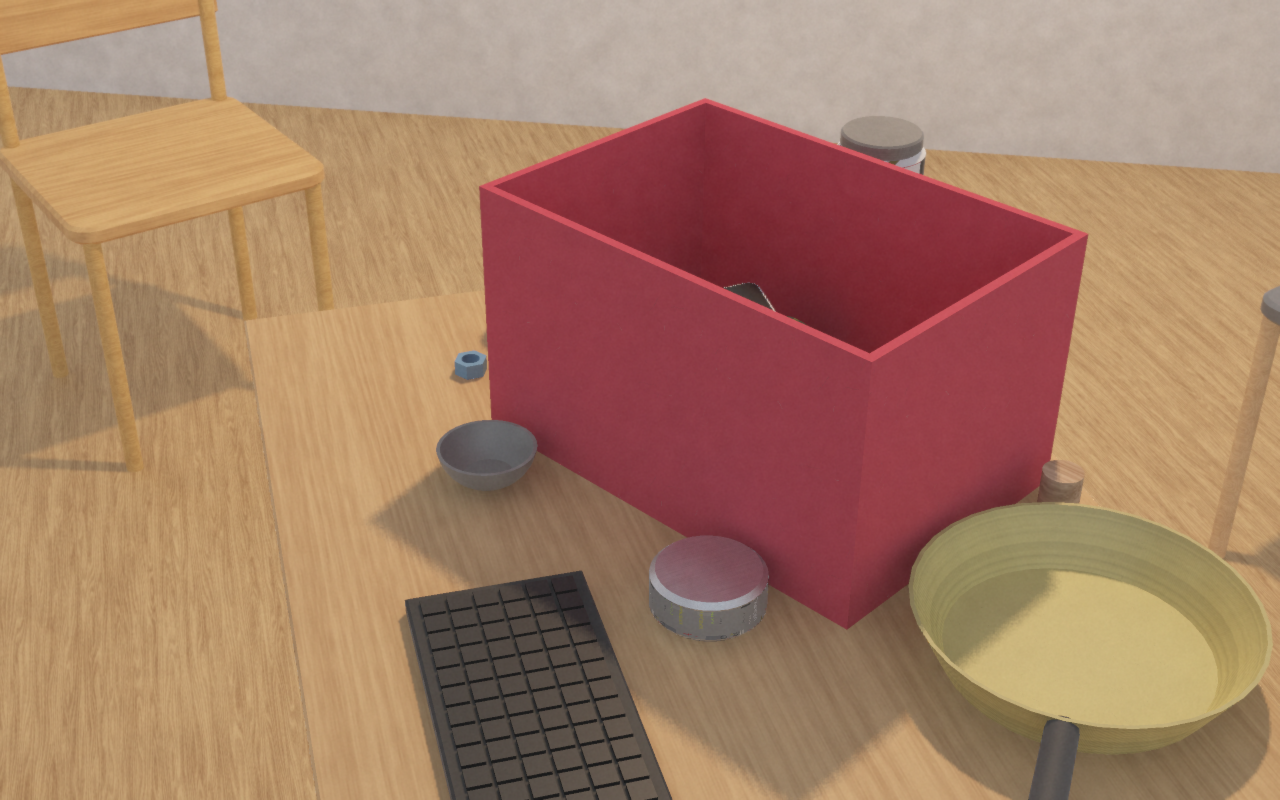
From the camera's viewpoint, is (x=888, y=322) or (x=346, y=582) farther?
(x=888, y=322)

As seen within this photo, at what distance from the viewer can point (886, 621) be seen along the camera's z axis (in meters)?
1.15

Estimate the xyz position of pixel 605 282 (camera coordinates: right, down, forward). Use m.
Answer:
(-0.025, -0.086, 1.186)

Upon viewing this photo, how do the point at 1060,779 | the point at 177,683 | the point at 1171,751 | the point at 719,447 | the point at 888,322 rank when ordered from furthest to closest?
the point at 177,683 → the point at 888,322 → the point at 719,447 → the point at 1171,751 → the point at 1060,779

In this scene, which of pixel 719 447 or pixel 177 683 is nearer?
pixel 719 447

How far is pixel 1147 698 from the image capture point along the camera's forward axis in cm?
107.8

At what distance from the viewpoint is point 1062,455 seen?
2810 mm

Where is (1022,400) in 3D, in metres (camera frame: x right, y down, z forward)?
(0.287, 0.000, 1.210)

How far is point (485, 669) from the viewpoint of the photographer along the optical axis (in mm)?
1080

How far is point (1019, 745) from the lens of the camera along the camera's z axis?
1.05 m

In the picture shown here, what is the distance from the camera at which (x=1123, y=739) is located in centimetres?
101.2

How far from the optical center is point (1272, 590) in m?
2.50

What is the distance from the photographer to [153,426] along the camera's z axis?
2875 millimetres

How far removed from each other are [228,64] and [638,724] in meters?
3.44

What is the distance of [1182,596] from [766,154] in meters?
0.50

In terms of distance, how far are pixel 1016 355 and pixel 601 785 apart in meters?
0.44

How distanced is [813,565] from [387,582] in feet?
1.02
